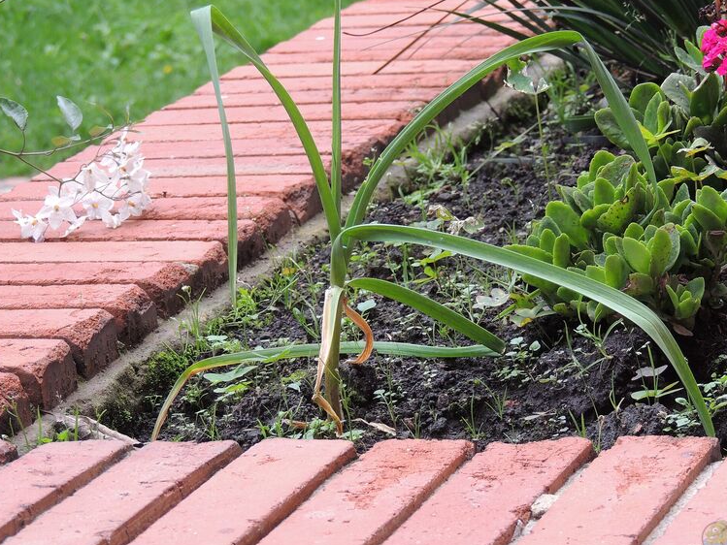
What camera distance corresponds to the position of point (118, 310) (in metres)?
2.25

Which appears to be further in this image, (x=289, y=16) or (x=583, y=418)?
(x=289, y=16)

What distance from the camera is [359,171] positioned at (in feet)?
9.88

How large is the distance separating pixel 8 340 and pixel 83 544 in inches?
28.3

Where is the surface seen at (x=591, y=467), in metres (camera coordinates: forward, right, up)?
(1.64, 0.32, -0.27)

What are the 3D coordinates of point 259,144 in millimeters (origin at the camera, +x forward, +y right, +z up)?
(3137, -277, 340)

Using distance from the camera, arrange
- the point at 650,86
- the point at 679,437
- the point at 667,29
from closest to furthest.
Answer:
the point at 679,437 < the point at 650,86 < the point at 667,29

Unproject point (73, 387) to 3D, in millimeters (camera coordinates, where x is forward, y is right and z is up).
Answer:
(2108, -519, -206)

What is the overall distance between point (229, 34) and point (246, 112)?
1.65 metres

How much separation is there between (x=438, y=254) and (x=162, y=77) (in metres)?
3.62

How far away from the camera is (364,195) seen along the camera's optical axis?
76.8 inches

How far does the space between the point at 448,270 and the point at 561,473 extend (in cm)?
91

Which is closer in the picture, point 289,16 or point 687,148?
point 687,148

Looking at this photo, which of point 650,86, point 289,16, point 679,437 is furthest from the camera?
point 289,16

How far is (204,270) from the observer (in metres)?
2.47

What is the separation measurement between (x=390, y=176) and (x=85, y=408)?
1.22 metres

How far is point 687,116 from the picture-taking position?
2.48 m

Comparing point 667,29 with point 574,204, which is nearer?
point 574,204

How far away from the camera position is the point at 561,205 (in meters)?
2.15

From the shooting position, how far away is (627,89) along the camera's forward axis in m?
3.14

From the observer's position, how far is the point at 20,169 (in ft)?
16.2

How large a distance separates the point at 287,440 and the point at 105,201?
42.3 inches

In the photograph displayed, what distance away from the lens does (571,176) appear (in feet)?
9.30
